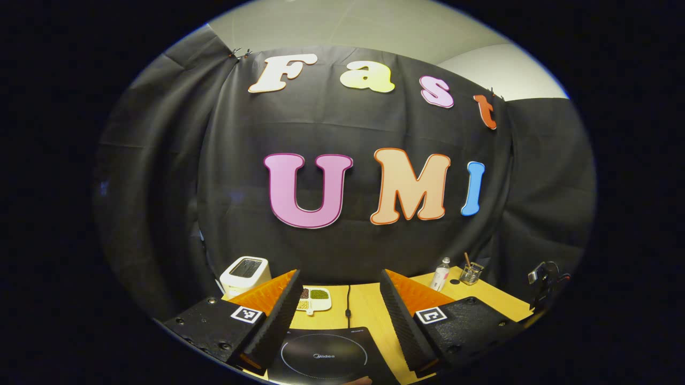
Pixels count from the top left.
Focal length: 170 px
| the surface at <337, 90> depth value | 54.3 cm. |
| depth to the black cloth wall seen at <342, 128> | 55.1 cm. |
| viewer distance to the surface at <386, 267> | 63.9 cm. |
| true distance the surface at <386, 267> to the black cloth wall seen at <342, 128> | 64.0 cm. |
